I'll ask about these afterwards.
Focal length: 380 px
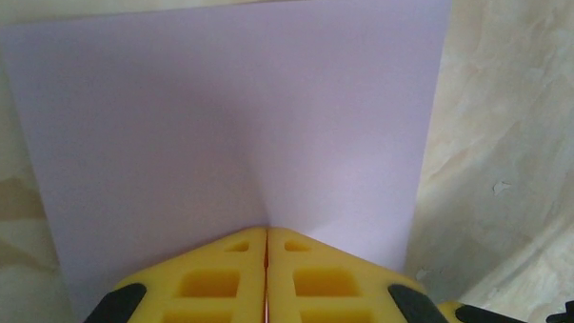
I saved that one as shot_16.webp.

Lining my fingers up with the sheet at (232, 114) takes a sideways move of 0.7 centimeters to the left.
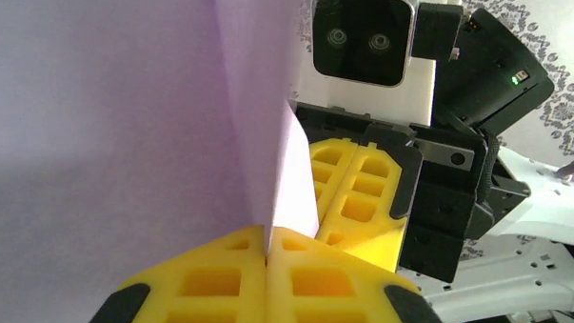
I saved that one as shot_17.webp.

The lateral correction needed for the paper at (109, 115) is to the left.
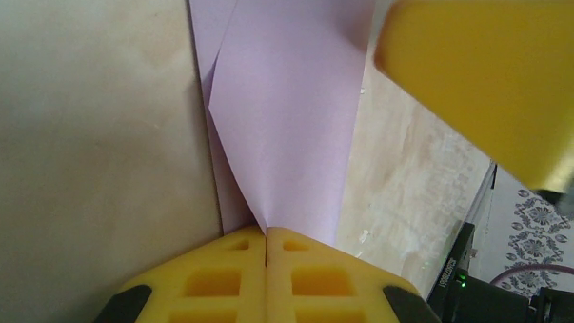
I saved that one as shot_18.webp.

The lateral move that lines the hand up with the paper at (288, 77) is 0.5 centimeters to the right.
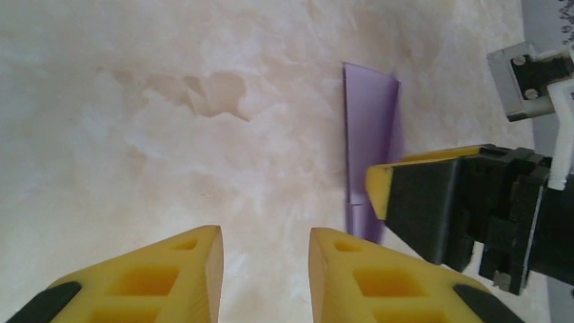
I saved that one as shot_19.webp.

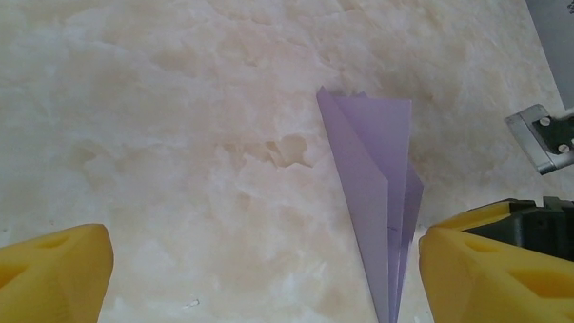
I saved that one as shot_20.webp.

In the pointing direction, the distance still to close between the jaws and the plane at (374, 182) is 17.0 centimeters.
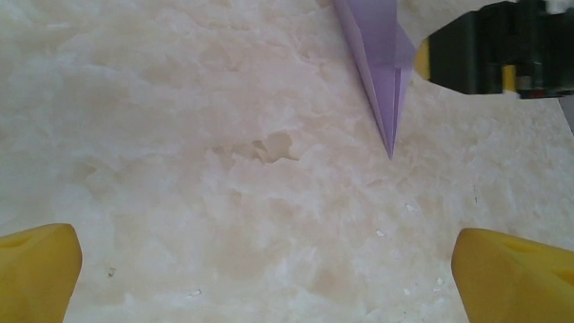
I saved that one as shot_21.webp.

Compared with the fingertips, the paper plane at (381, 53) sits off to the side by 12.8 centimeters to the right.
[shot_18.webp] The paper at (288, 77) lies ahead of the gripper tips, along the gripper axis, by 1.5 centimeters.
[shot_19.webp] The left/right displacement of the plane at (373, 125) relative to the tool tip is 8.5 centimeters to the right.
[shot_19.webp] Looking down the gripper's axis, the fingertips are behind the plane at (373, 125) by 19.3 centimeters.
